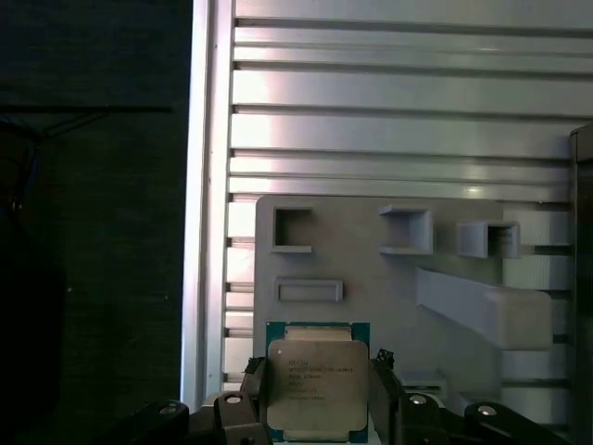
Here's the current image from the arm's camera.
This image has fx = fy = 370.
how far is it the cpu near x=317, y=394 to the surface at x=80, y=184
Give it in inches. roughly 49.2 inches
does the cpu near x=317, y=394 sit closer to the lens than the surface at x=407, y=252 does yep
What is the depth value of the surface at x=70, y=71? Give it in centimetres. roughly 118.2 centimetres
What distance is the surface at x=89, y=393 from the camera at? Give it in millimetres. roughly 1146 millimetres
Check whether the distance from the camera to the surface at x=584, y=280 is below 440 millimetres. yep
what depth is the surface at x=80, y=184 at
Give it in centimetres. roughly 116.7 centimetres
